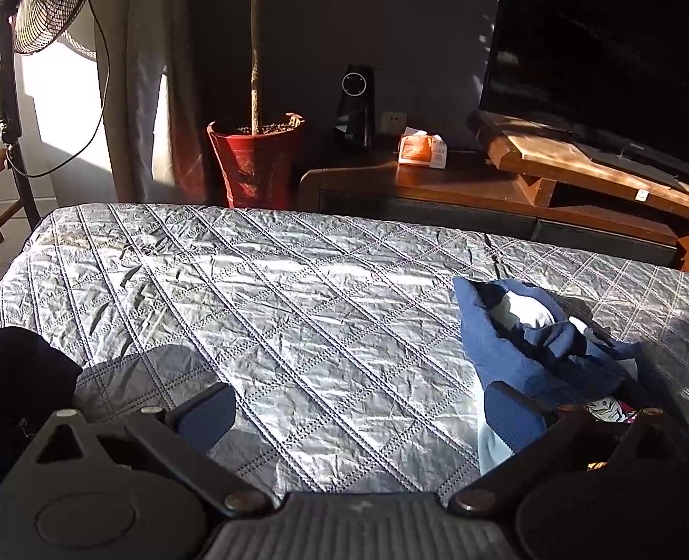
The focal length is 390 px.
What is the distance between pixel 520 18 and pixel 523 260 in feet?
2.411

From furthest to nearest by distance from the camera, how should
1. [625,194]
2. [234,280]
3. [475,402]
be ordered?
[625,194], [234,280], [475,402]

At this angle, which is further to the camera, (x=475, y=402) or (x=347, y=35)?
(x=347, y=35)

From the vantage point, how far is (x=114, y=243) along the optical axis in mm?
445

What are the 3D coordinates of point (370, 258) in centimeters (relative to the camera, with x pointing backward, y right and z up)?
(-45.3, 2.9, 2.5)

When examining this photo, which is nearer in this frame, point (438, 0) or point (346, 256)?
point (346, 256)

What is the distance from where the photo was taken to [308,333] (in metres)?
0.364

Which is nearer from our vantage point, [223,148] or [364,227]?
[364,227]

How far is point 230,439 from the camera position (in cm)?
27.1

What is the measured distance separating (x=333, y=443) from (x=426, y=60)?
3.846 ft

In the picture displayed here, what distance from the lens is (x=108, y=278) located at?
40.5 cm

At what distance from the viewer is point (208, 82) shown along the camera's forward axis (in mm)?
997

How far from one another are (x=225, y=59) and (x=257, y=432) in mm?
1048

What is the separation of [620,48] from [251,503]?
1253 mm

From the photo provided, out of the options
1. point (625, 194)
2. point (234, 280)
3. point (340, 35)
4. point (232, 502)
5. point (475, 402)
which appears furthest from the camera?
point (340, 35)

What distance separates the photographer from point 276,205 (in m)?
1.023

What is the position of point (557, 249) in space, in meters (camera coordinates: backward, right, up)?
(-0.510, 0.308, 0.046)

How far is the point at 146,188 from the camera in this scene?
1.025 m

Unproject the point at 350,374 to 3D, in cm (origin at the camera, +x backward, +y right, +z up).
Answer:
(-32.9, 0.5, -8.0)

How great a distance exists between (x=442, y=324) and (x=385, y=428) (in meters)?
0.137

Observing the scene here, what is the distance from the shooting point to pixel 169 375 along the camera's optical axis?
0.312 m

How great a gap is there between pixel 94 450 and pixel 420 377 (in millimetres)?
292

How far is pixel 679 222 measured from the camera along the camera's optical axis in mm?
993
